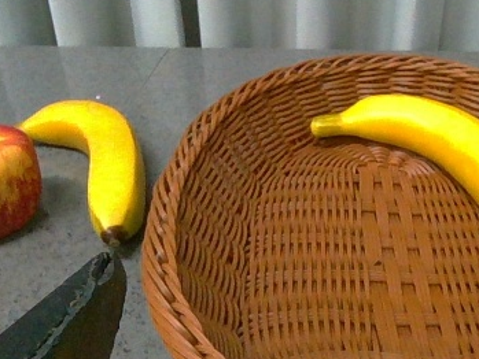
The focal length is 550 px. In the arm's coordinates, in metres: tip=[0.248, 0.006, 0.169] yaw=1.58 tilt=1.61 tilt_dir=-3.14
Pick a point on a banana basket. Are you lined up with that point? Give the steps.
Banana basket: pixel (176, 271)
Where the gripper would land if it went straight down: below the picture
Offset right in the picture ≈ -0.057 m
Offset up in the picture ≈ 0.103 m
Picture right, in the arm's axes = (cos(yaw), sin(yaw)) = (cos(1.58), sin(1.58)) = (-0.009, 1.000)
Picture up, in the arm's axes = (-sin(yaw), cos(yaw)) = (-1.000, -0.009)
Move = offset right × picture right + offset up × picture up = -0.057 × (-0.009, 1.000) + 0.103 × (-1.000, -0.009) = (-0.102, -0.058) m
New position = tip + move = (0.248, 0.006) + (-0.102, -0.058) = (0.146, -0.052) m
Distance to move = √((-0.102)² + (-0.058)²) = 0.117 m
Lined up (within 0.02 m)? 0.117 ≥ 0.02, so no
